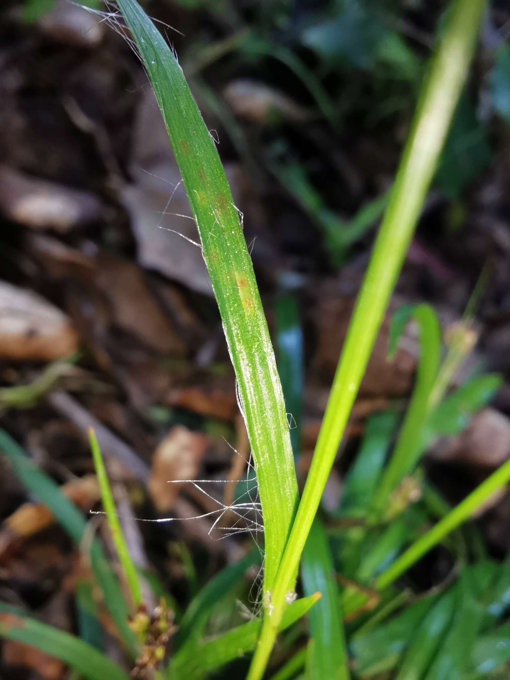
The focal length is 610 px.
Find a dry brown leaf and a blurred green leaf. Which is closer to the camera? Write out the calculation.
Dry brown leaf: at (135, 304), depth: about 19.0 cm
Blurred green leaf: at (416, 405), depth: about 14.9 cm
Comparison: 14.9 < 19.0
Closer to the camera: blurred green leaf
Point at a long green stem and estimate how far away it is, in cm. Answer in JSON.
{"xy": [114, 521], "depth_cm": 11.0}
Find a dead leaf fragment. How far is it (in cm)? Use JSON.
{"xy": [261, 102], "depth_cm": 24.2}
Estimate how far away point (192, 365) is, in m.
0.187
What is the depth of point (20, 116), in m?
0.201
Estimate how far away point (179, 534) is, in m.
0.158
